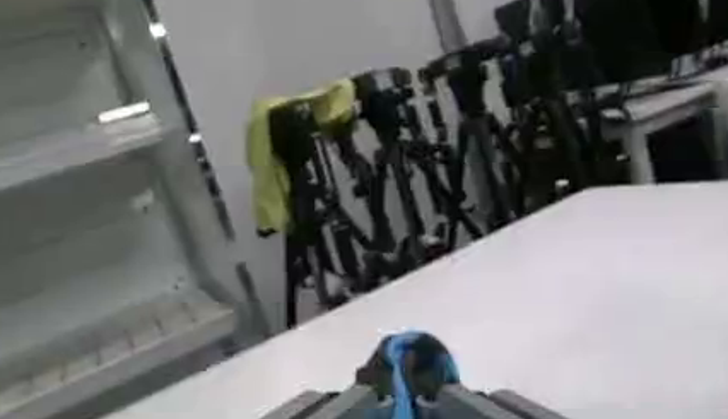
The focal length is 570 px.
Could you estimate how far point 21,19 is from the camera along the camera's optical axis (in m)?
1.209

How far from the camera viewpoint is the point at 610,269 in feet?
1.635

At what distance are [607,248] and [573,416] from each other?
11.24 inches

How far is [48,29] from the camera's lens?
49.12 inches

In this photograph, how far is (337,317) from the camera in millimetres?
608

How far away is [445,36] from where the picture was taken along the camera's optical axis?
1941mm

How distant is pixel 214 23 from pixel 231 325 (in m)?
0.942

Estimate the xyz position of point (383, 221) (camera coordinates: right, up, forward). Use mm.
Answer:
(45, -28, 1298)

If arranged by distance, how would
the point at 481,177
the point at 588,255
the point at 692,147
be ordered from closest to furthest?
the point at 588,255 → the point at 481,177 → the point at 692,147

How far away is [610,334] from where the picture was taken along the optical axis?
0.385 meters

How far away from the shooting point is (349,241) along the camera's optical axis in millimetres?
1137

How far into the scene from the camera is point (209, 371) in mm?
563

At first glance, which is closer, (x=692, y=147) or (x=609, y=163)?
(x=609, y=163)

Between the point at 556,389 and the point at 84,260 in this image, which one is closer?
the point at 556,389

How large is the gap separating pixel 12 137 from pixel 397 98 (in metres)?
0.855

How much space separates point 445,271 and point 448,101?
103.9cm

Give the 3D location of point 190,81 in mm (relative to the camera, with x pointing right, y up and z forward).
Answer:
(-466, 344, 1536)

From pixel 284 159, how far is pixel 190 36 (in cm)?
58.0

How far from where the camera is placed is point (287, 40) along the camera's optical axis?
168.2cm

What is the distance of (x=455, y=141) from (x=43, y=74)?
1020mm

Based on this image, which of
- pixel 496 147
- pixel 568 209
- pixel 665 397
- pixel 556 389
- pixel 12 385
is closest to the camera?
pixel 665 397

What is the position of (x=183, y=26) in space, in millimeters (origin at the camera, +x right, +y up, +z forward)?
(-485, 491, 1542)

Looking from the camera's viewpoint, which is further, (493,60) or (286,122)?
(493,60)
